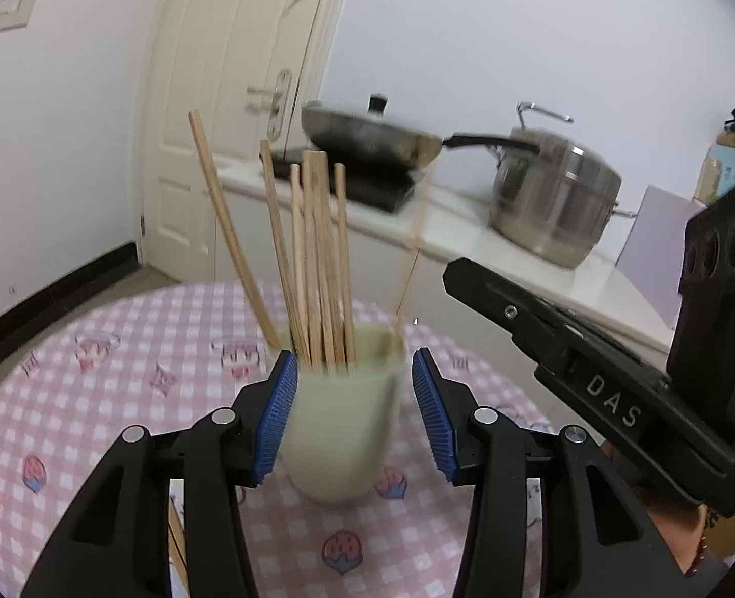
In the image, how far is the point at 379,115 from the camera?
21.92 inches

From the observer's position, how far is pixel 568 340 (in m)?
0.075

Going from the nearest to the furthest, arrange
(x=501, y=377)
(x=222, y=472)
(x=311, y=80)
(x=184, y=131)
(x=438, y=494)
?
(x=222, y=472) → (x=438, y=494) → (x=501, y=377) → (x=311, y=80) → (x=184, y=131)

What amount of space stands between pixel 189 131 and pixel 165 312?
3.540 feet

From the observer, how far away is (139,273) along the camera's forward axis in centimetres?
134.7

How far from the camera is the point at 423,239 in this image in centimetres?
45.1

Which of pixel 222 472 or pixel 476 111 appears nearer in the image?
pixel 222 472

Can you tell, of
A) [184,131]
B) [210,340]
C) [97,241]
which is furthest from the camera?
[97,241]

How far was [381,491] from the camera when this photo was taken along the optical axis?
197 mm

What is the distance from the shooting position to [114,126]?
89.9 centimetres

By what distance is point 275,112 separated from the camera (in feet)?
2.818

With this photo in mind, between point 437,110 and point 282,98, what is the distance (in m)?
0.489

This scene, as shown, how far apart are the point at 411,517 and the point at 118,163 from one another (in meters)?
1.653

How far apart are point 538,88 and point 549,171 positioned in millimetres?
399

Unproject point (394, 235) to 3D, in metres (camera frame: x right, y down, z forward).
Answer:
(0.040, -0.093, 0.458)

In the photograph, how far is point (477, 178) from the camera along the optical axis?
2.668 ft

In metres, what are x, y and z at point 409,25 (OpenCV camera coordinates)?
(0.130, -0.762, 0.631)

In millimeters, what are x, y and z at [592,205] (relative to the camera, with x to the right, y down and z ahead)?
(426, -167, 463)

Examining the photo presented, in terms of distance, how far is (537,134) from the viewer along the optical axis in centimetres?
47.3

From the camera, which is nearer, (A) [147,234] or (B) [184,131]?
(B) [184,131]

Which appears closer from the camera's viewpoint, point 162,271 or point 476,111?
point 476,111

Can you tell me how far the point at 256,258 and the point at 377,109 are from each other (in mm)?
395

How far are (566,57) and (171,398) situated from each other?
1086mm
